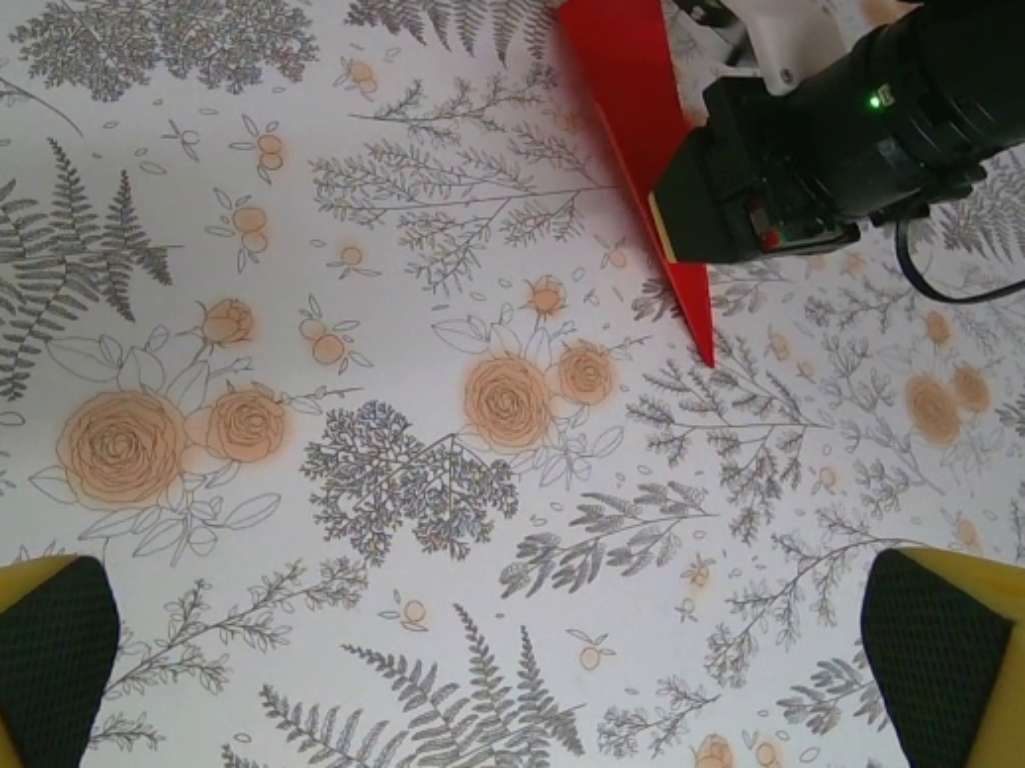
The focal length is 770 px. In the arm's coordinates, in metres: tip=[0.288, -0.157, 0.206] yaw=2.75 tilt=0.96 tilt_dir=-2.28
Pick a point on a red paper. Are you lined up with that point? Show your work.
Red paper: at (616, 28)
Going straight down, the gripper lands at: (255, 641)
Offset right in the picture ≈ 0.145 m
Offset up in the picture ≈ 0.286 m
Picture right, in the arm's axes = (cos(yaw), sin(yaw)) = (cos(2.75), sin(2.75)) = (-0.924, 0.382)
Picture up, in the arm's axes = (-sin(yaw), cos(yaw)) = (-0.382, -0.924)
Move = offset right × picture right + offset up × picture up = 0.145 × (-0.924, 0.382) + 0.286 × (-0.382, -0.924) = (-0.243, -0.209) m
Target = tip + move = (0.288, -0.157) + (-0.243, -0.209) = (0.045, -0.366) m
Length of the move = √((-0.243)² + (-0.209)²) = 0.321 m
Lined up (within 0.02 m)? 0.321 ≥ 0.02, so no
